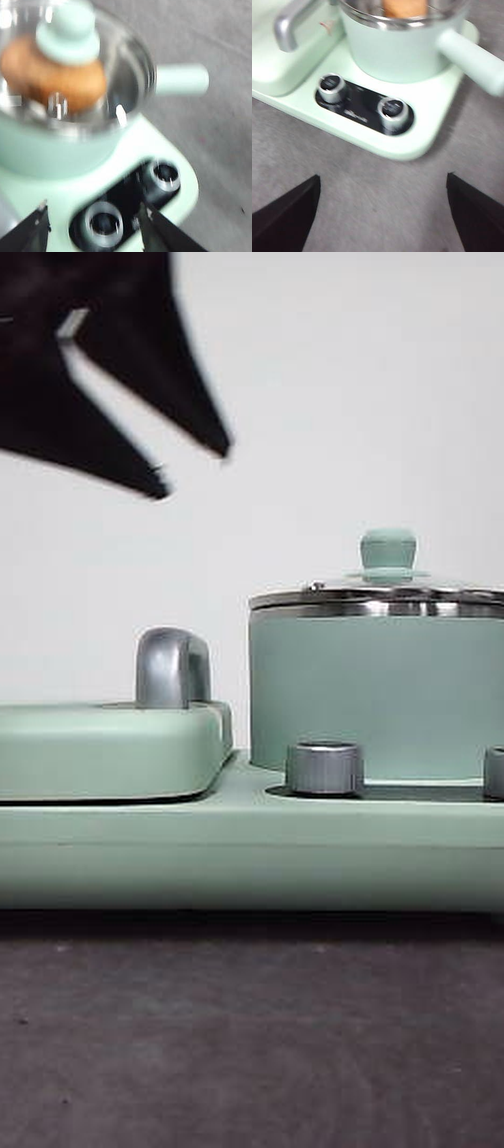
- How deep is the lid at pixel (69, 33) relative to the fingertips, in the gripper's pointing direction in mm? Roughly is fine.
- 129 mm
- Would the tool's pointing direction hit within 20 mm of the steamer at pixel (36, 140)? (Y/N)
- N
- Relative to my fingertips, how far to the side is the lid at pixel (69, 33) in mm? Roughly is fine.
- Left 20 mm
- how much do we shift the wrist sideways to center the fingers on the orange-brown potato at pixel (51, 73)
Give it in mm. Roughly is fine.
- Left 37 mm
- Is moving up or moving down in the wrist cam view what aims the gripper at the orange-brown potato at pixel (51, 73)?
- Up
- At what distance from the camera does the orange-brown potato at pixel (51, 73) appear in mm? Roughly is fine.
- 250 mm
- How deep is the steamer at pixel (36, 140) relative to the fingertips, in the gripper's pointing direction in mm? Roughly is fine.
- 100 mm
